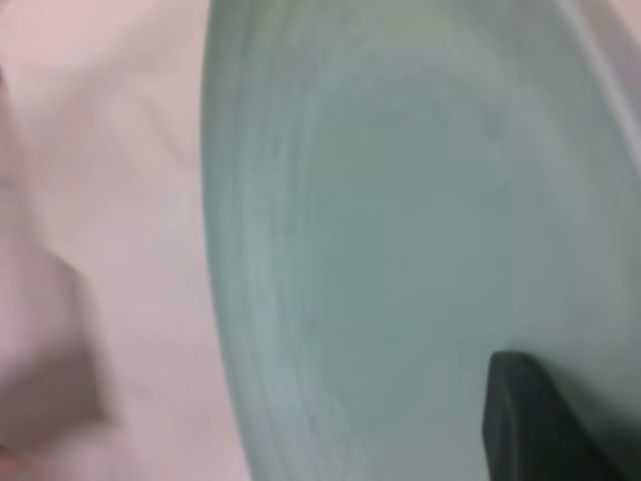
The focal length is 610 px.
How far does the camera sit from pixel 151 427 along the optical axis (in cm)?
40.7

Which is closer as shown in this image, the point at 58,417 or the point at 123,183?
the point at 58,417

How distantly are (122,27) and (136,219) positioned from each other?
222 mm

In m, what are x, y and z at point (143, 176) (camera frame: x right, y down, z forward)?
(-0.141, -0.057, 0.504)

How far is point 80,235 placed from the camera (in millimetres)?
503

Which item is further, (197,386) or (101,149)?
(101,149)

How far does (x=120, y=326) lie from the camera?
1.476 feet

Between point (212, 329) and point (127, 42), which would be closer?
point (212, 329)

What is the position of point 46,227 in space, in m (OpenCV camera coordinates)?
(-0.228, -0.015, 0.522)

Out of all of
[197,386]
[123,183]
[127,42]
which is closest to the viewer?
[197,386]

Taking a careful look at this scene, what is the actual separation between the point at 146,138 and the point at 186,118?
0.04m

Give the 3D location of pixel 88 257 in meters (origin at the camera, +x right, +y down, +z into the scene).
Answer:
(-0.181, 0.009, 0.490)

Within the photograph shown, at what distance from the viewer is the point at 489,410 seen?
4.98 inches

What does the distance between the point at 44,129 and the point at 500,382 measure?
55.9 centimetres

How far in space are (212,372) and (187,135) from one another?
20.3 cm

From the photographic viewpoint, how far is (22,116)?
598mm

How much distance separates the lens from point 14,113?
0.60 metres

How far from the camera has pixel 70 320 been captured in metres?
0.47

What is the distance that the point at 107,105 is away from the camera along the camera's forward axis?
556 millimetres

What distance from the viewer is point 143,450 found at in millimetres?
402

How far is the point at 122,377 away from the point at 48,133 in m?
0.27

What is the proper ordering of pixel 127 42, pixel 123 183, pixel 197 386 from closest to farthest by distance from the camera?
pixel 197 386
pixel 123 183
pixel 127 42

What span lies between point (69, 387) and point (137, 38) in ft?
1.07
